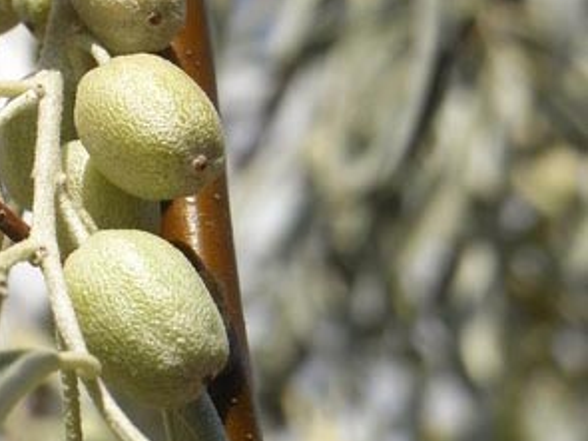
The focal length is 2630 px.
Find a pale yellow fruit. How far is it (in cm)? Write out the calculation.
Pixel: (146, 316)
Endpoints: (92, 236), (196, 398)
Size in the image = √((196 - 92)² + (398 - 236)²) = 193 px
Physical size ≈ 1.3 cm
Depth = focal length · physical size / size in the image = 2630 · 1.3 / 193 = 17.7 cm
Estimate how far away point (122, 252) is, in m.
0.172
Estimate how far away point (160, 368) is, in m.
0.172
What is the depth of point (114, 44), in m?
0.190
